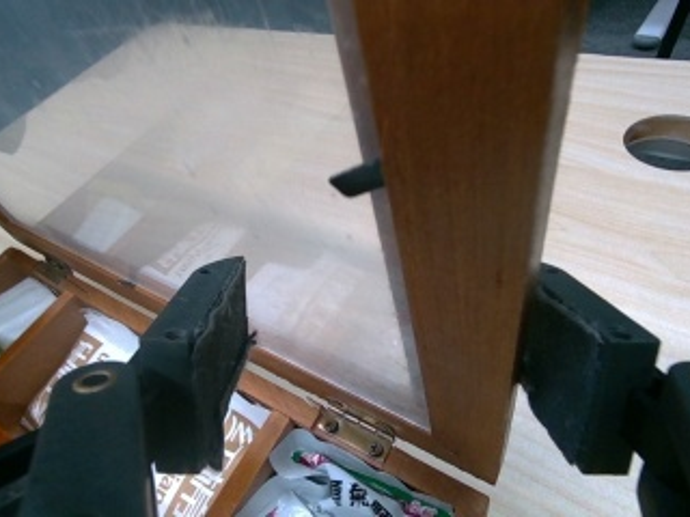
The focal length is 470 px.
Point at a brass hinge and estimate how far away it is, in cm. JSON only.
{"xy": [346, 427], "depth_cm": 14.7}
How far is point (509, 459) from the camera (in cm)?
17.9
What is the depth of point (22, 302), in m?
0.227
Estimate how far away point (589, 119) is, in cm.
29.2
